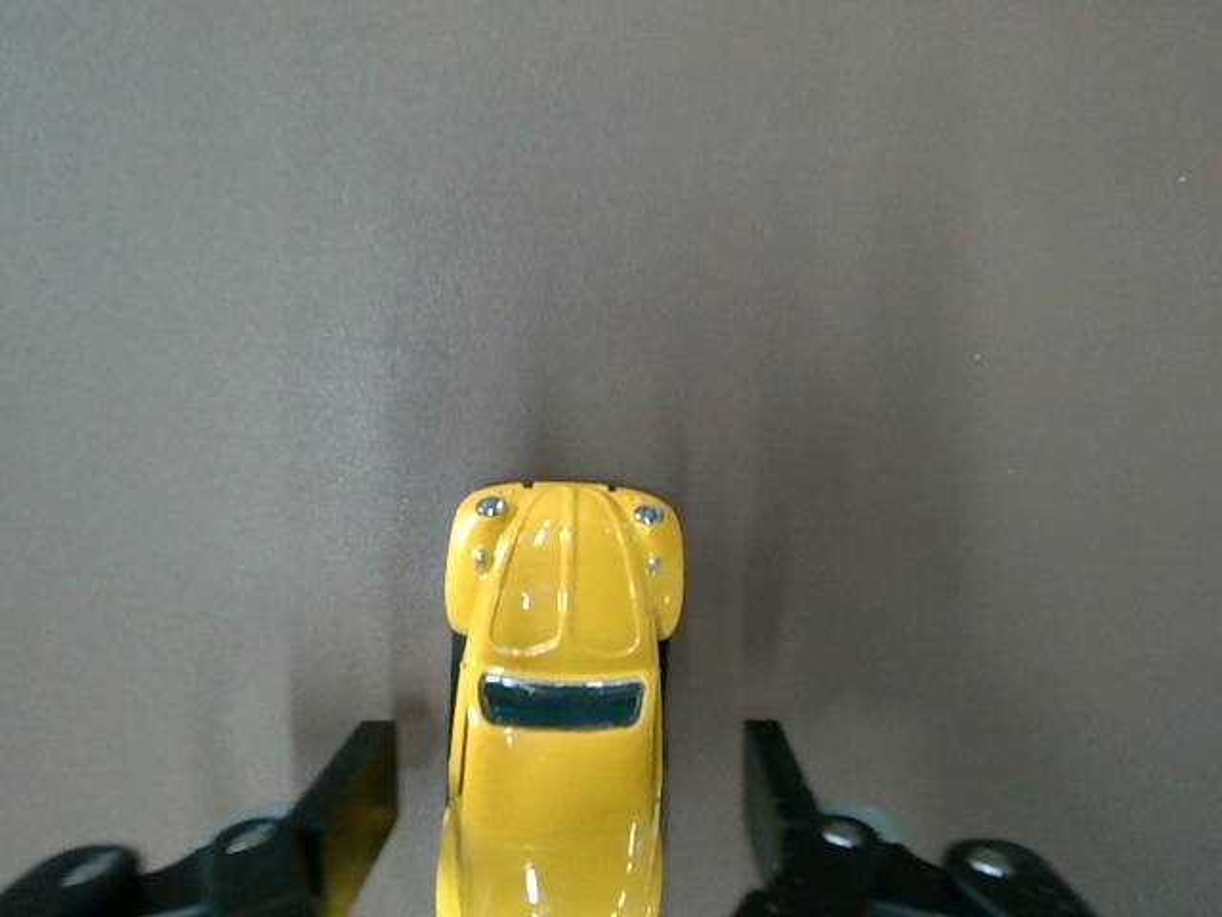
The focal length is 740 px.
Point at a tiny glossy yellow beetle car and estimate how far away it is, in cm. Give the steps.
Pixel: (558, 698)
Endpoints: (454, 697), (662, 703)
Size in the image = √((662 − 454)² + (703 − 697)²) = 208 px
Real size ≈ 3.9 cm
Distance from the camera = focal length × real size ÷ size in the image = 740 × 3.9 ÷ 208 = 13.9 cm
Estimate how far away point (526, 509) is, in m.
0.147
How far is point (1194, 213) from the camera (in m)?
0.174
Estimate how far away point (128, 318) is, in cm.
15.5
